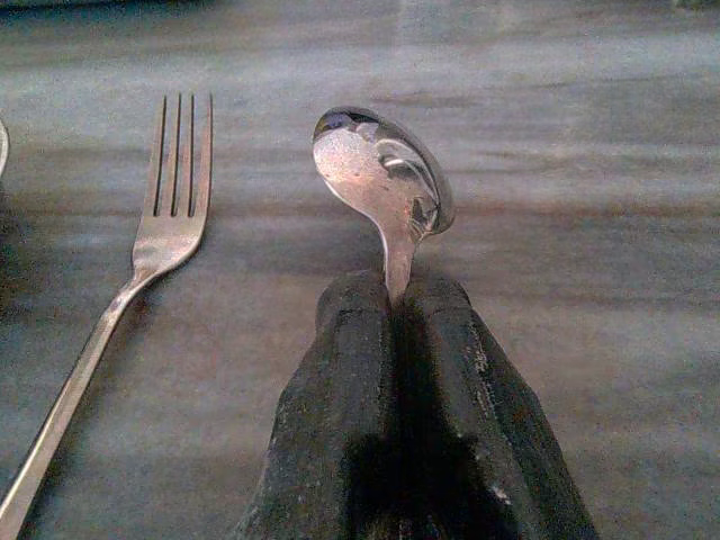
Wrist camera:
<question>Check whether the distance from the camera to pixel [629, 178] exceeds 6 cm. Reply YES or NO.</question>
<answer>YES</answer>
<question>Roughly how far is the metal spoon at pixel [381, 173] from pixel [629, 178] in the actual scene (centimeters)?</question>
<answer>7.6 cm</answer>
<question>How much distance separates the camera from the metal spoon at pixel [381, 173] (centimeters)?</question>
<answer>12.2 cm</answer>
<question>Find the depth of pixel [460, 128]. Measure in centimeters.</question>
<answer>15.8 cm</answer>
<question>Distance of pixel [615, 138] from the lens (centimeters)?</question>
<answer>14.8 cm</answer>
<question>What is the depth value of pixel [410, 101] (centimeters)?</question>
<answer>17.3 cm</answer>
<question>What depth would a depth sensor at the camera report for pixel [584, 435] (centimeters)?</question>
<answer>8.7 cm</answer>
